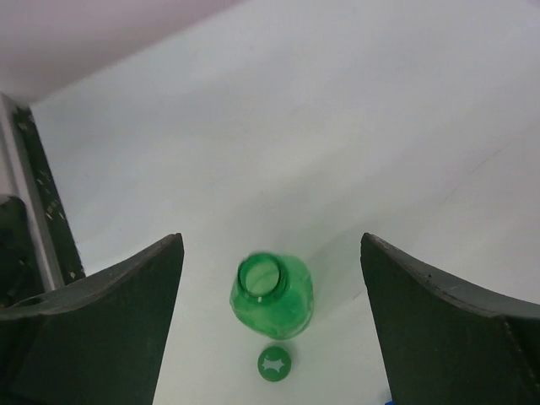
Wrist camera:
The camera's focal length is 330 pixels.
Operator: distance from camera to the point at 135,109? (in cm) Just the number.
Robot: 46.4
Operator: Check whether the distance from the camera to the point at 218,206 exceeds 20 cm. True or false?
Robot: True.
Operator: How far would I have to move to get from the point at 504,288 to the point at 121,135 in a straight line? (in cm) Just the number.
Robot: 48.1
Operator: Next: the point at 49,305 or the point at 504,288, which is closer to the camera?
Robot: point at 49,305
Operator: camera distance: the point at 121,135 less than the point at 57,359? True or false?
Robot: False.
Operator: What is the depth value of the point at 502,390? (in cm) Just the number.
Robot: 6.1
Operator: how far is it the point at 49,305 to the point at 218,206
(in cm) Just the number.
Robot: 31.1
